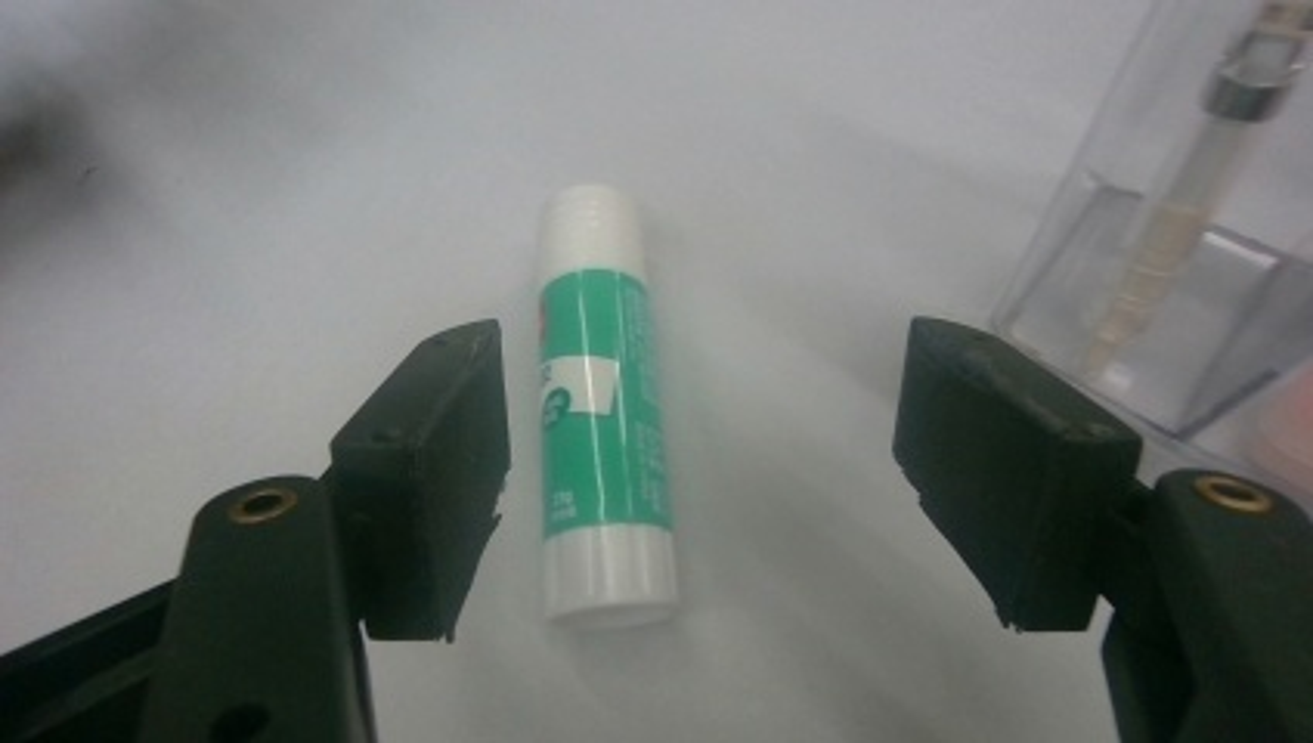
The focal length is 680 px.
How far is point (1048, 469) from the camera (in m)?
0.072
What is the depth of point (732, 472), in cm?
14.6
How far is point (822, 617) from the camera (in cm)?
13.0
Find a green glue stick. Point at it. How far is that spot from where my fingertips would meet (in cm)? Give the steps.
Where the fingertips would meet: pixel (708, 410), depth ≈ 11.2 cm
Green glue stick: pixel (608, 549), depth ≈ 11.8 cm
Ahead = object depth - fingertip depth = 11.8 - 11.2 = 0.6 cm
Right of the fingertips ≈ -1.7 cm
Down from the fingertips ≈ 2.5 cm
Straight-line distance = √(ahead² + right² + down²) = √(0.6² + (-1.7)² + 2.5²) = 3.1 cm
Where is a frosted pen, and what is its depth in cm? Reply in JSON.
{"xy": [1255, 72], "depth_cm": 10.3}
